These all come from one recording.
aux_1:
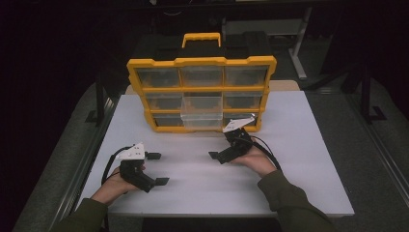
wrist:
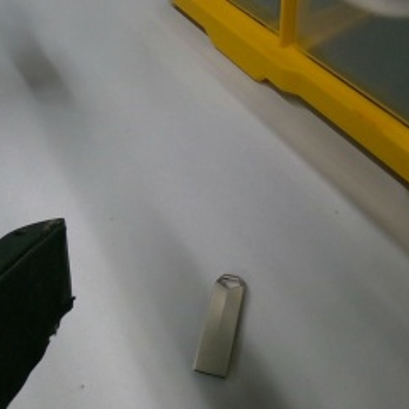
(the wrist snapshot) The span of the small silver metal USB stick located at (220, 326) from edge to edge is 13 millimeters.
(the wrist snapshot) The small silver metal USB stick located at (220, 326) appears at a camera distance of 145 millimeters.
